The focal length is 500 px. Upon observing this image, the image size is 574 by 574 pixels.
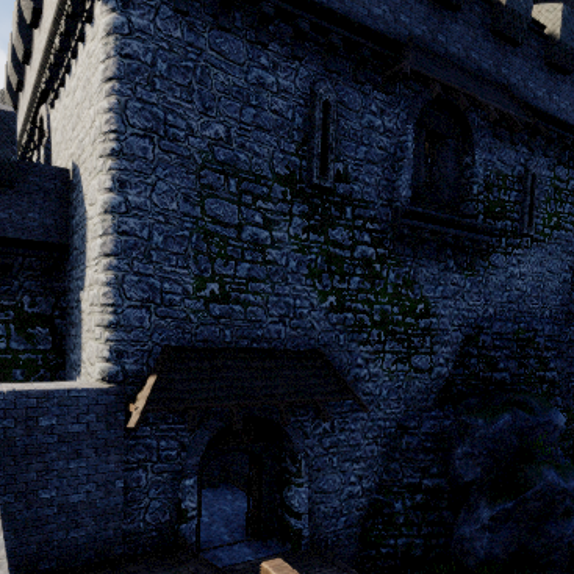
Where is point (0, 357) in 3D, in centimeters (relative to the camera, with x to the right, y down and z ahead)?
(-790, 203, 1401)

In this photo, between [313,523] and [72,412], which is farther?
[313,523]

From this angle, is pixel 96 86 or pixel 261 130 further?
pixel 261 130

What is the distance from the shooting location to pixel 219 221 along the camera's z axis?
1228 cm

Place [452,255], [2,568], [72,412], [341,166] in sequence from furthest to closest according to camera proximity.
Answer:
[452,255]
[341,166]
[72,412]
[2,568]

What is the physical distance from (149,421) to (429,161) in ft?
39.1

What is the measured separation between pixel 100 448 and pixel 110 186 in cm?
557

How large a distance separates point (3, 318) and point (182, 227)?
20.7 ft

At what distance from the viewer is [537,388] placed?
1795 cm

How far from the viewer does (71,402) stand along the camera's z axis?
10.2 metres

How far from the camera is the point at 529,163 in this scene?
18.6 meters

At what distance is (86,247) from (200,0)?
20.0 feet

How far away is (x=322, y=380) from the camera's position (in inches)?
514

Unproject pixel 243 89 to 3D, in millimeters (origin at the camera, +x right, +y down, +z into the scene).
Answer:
(-992, -4525, 12759)

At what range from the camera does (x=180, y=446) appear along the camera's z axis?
11.5 metres

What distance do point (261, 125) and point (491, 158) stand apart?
8.90m

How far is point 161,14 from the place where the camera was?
11810 mm

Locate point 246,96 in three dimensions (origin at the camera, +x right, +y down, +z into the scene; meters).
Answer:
(-0.92, -4.40, 12.80)

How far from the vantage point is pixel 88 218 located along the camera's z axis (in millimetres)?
12372

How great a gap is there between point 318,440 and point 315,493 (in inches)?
60.3

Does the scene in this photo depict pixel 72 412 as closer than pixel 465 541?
Yes

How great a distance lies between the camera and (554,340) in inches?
743

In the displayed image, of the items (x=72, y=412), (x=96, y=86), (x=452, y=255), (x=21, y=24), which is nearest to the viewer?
(x=72, y=412)
